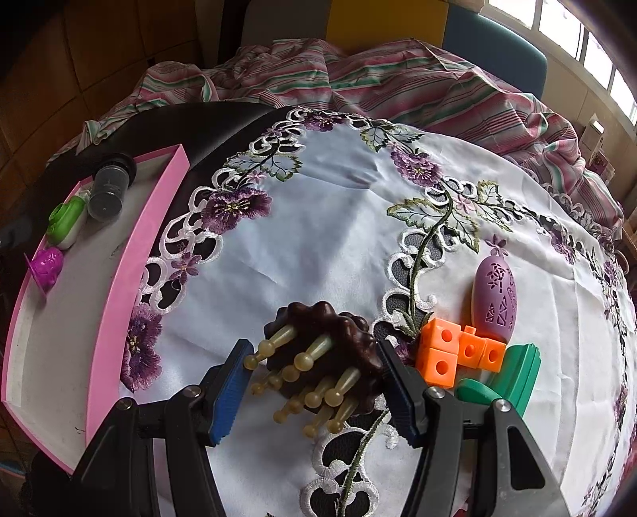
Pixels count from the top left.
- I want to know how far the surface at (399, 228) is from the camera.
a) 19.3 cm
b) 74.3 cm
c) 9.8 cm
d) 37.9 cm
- a) 19.3 cm
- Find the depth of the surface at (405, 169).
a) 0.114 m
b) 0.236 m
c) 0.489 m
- b) 0.236 m
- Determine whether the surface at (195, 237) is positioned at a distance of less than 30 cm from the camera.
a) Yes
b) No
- a) Yes
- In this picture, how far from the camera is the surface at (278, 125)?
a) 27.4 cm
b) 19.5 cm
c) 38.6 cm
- a) 27.4 cm
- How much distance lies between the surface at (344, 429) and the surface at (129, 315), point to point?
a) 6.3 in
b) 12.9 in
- a) 6.3 in
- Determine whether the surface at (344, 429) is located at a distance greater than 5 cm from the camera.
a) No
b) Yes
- b) Yes
